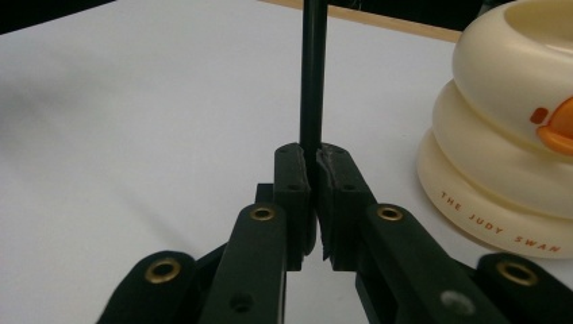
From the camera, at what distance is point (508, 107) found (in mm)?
109

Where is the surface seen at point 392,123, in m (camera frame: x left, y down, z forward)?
(-0.085, -0.031, 0.235)

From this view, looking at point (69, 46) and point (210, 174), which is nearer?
point (210, 174)

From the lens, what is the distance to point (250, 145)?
22.2 centimetres

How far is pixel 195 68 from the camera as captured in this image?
31.4cm

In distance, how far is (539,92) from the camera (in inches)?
3.89

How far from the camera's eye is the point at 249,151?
0.217 m

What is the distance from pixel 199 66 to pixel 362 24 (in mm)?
219

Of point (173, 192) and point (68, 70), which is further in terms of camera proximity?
point (68, 70)

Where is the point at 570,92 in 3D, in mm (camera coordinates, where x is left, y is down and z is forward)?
(-91, -22, 93)

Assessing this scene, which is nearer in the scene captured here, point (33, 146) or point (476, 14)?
point (33, 146)

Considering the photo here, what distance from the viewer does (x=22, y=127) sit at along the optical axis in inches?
9.77

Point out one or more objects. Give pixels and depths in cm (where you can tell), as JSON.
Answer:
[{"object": "brush", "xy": [314, 74]}, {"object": "holder", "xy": [503, 128], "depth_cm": 11.5}]

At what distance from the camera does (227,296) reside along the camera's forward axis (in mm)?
49

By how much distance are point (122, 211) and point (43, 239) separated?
43 millimetres

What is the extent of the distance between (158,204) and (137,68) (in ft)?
0.662

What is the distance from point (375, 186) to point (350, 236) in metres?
0.118

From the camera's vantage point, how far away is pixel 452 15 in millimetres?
1444
